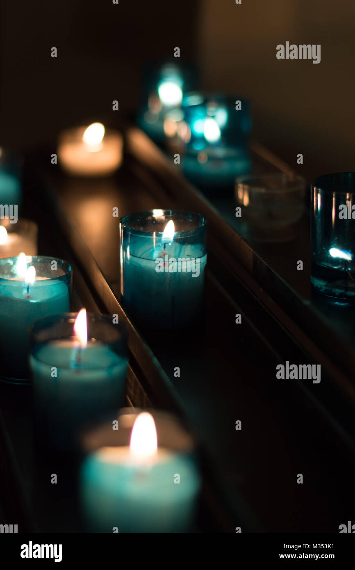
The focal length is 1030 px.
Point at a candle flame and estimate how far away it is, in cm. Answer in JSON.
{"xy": [143, 439], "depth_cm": 45.5}
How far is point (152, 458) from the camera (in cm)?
45.4
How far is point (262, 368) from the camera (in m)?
0.588
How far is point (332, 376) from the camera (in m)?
0.538
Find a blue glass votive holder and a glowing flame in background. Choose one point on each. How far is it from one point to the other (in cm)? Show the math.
Blue glass votive holder: at (75, 377), depth: about 51.0 cm
Glowing flame in background: at (81, 327), depth: about 53.3 cm
Gap in the image plane: about 2.3 cm
Depth gap = 53.3 - 51.0 = 2.3 cm
Straight-line distance = sqrt(gap in the image plane^2 + depth gap^2) = sqrt(2.3^2 + 2.3^2) = 3.3 cm
